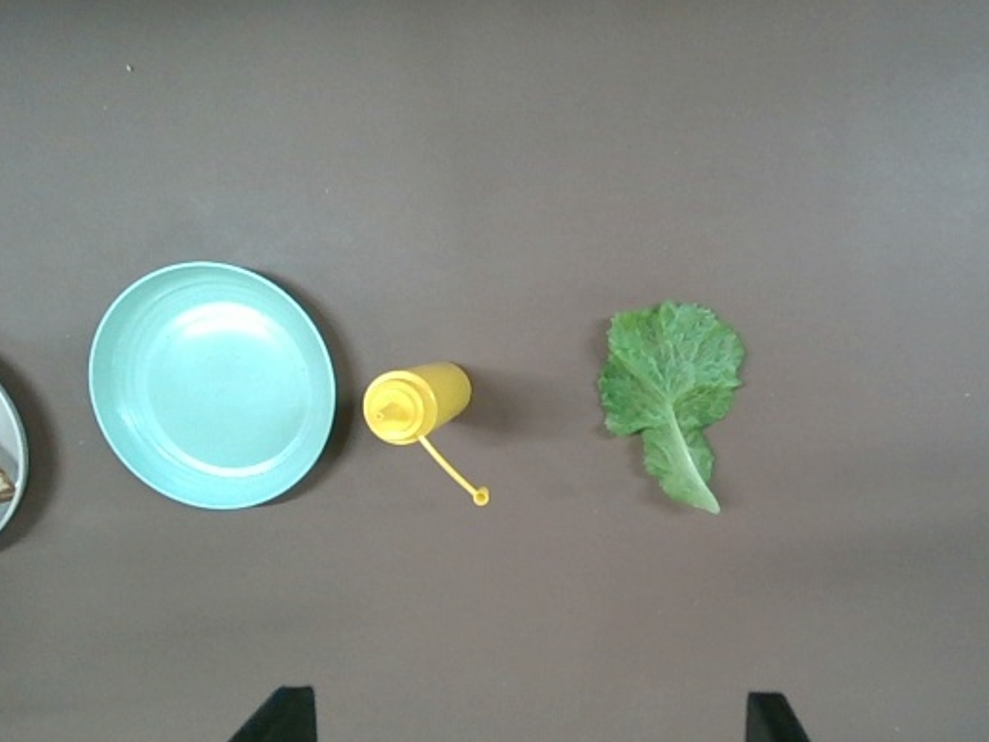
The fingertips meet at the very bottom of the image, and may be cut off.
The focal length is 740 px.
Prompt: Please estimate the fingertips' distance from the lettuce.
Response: 44.1 cm

